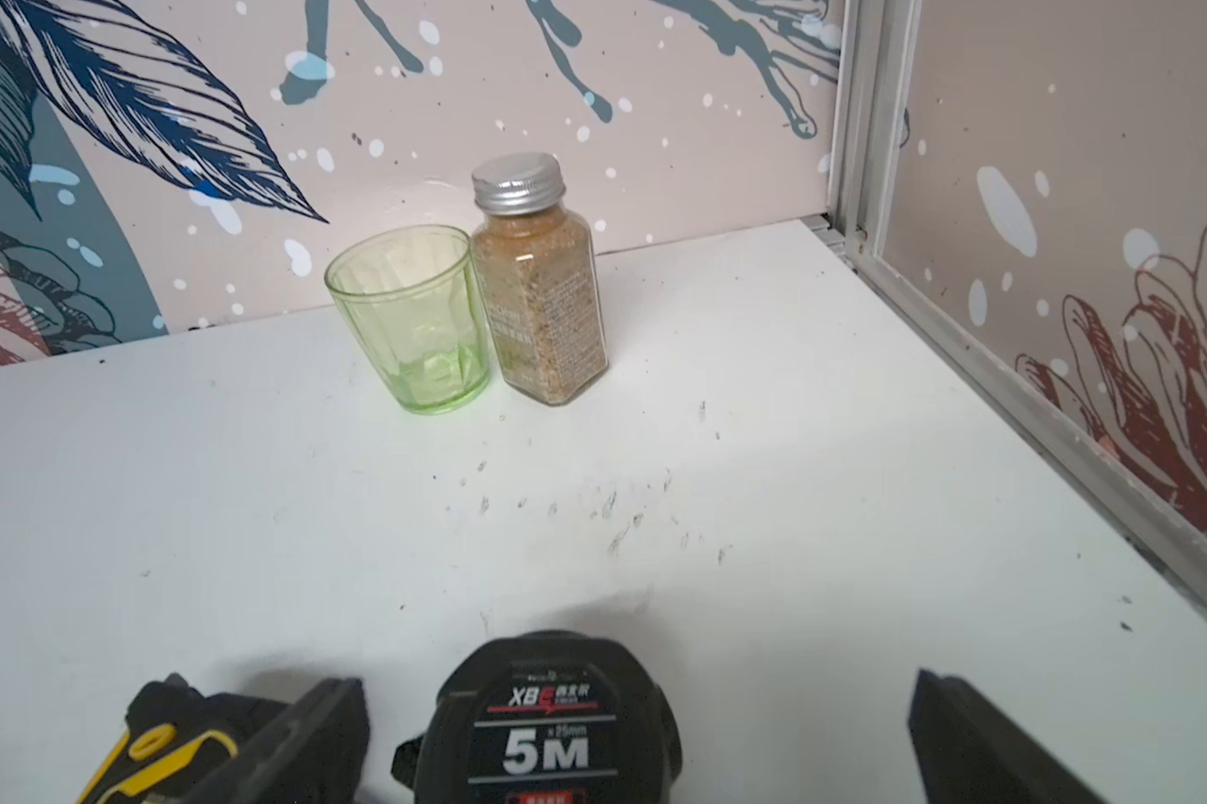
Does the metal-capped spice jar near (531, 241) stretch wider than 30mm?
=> yes
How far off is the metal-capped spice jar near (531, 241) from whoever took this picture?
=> 272mm
